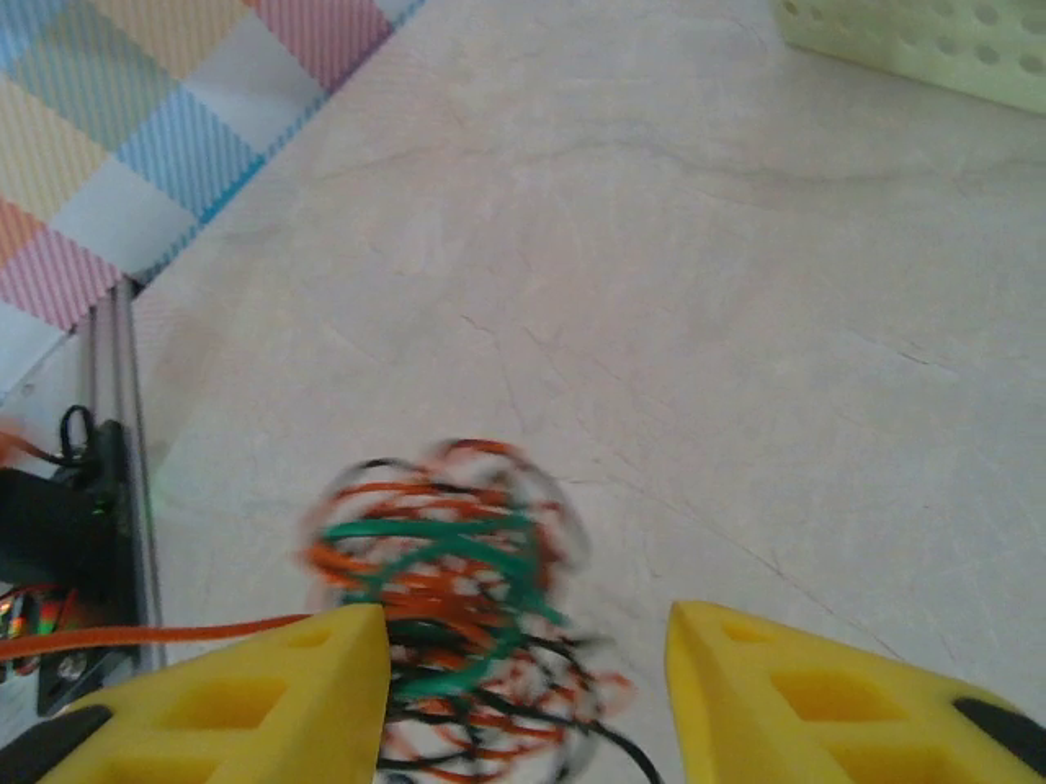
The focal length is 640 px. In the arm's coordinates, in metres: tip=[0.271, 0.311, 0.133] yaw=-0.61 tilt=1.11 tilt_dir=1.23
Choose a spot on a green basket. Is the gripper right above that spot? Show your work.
Green basket: pixel (978, 48)
Going straight down, the gripper lands at: (728, 723)
Gap right in the picture ≈ 0.124 m
Gap up in the picture ≈ 0.189 m
Picture right, in the arm's axes = (cos(yaw), sin(yaw)) = (cos(-0.61), sin(-0.61)) = (0.820, -0.573)
Picture up, in the arm's axes = (-sin(yaw), cos(yaw)) = (0.573, 0.820)
Move = gap right × picture right + gap up × picture up = 0.124 × (0.820, -0.573) + 0.189 × (0.573, 0.820) = (0.210, 0.084) m
Goal = tip + move = (0.271, 0.311) + (0.210, 0.084) = (0.481, 0.395) m
Distance to move = √(0.210² + 0.084²) = 0.226 m
Lined up (within 0.02 m)? 0.226 ≥ 0.02, so no
